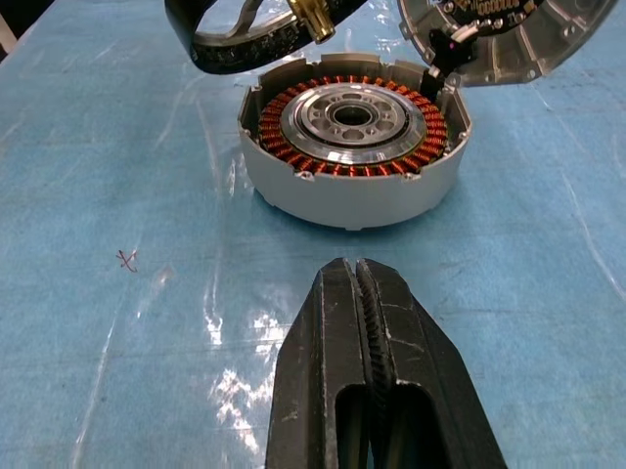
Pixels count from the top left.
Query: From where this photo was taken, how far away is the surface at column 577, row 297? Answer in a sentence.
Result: It's 13.1 cm away.
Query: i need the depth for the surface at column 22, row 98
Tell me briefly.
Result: Estimated at 21.4 cm.
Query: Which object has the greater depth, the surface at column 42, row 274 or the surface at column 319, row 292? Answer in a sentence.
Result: The surface at column 42, row 274 is the more distant one.
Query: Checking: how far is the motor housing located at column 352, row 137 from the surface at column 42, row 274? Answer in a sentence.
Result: They're about 12.5 cm apart.
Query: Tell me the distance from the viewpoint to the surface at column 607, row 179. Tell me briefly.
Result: About 16.9 cm.
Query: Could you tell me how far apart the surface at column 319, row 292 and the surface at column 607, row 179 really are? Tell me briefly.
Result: Estimated: 16.3 cm.
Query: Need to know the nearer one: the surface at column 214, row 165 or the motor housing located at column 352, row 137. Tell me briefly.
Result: Closer: the motor housing located at column 352, row 137
